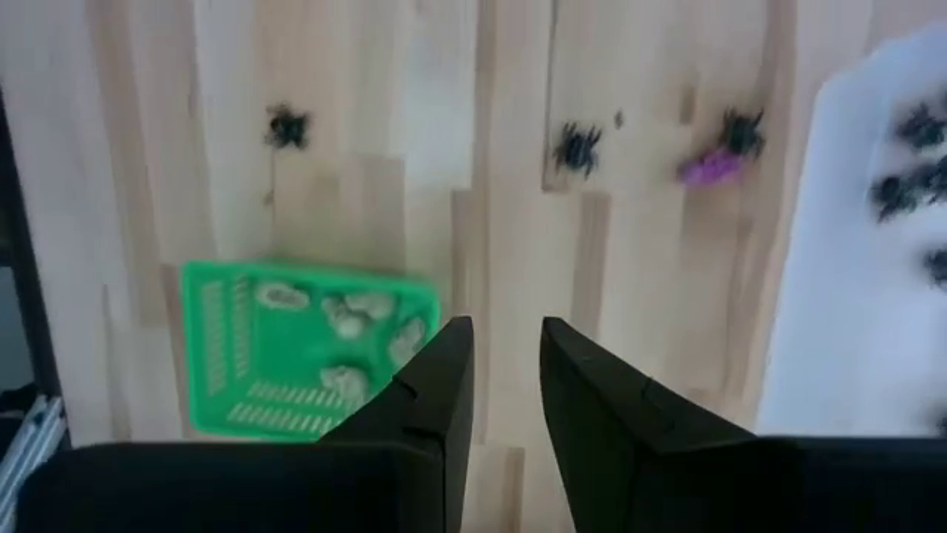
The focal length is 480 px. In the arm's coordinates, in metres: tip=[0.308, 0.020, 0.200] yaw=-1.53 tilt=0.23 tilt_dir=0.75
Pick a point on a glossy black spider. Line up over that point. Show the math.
Glossy black spider: pixel (577, 154)
Spot straight below the gripper: (532, 234)
Gap right in the image: about 0.026 m
Gap up in the image: about 0.050 m
Image right, in the arm's axes = (cos(yaw), sin(yaw)) = (cos(-1.53), sin(-1.53)) = (0.041, -0.999)
Image up, in the arm's axes = (-sin(yaw), cos(yaw)) = (0.999, 0.041)
Move = gap right * image right + gap up * image up = 0.026 * (0.041, -0.999) + 0.050 * (0.999, 0.041) = (0.051, -0.024) m
Target = tip + move = (0.308, 0.020) + (0.051, -0.024) = (0.359, -0.004) m
Length of the move = sqrt(0.051^2 + (-0.024)^2) = 0.056 m
Lined up already (within 0.02 m)? 0.056 >= 0.02, so no
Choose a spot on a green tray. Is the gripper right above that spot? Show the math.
Green tray: pixel (268, 347)
Spot straight below the gripper: (532, 234)
Gap right in the image: about -0.184 m
Gap up in the image: about -0.084 m
Image right, in the arm's axes = (cos(yaw), sin(yaw)) = (cos(-1.53), sin(-1.53)) = (0.041, -0.999)
Image up, in the arm's axes = (-sin(yaw), cos(yaw)) = (0.999, 0.041)
Move = gap right * image right + gap up * image up = -0.184 * (0.041, -0.999) + (-0.084) * (0.999, 0.041) = (-0.091, 0.180) m
Target = tip + move = (0.308, 0.020) + (-0.091, 0.180) = (0.217, 0.200) m
Length of the move = sqrt((-0.091)^2 + 0.180^2) = 0.202 m
Lined up (within 0.02 m)? 0.202 >= 0.02, so no
